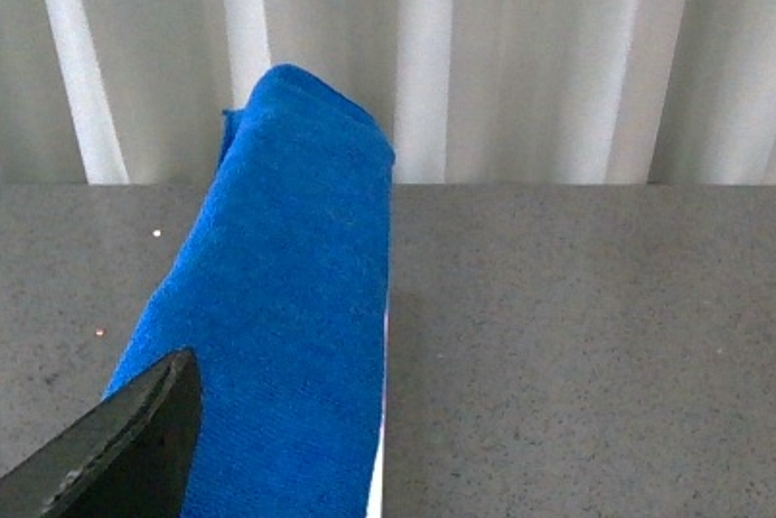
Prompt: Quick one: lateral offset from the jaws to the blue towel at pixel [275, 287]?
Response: From here, 2.7 inches left.

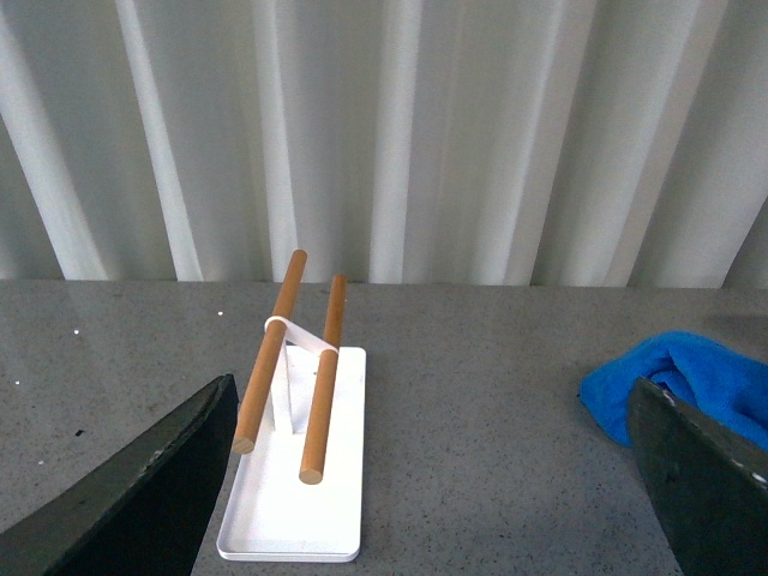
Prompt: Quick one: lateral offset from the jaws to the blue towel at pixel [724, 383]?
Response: From here, 10.5 inches right.

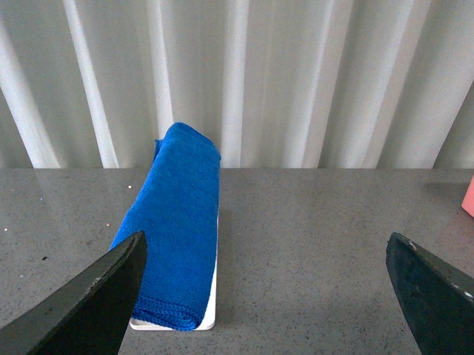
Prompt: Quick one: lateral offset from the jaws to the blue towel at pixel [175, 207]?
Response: From here, 2.7 inches left.

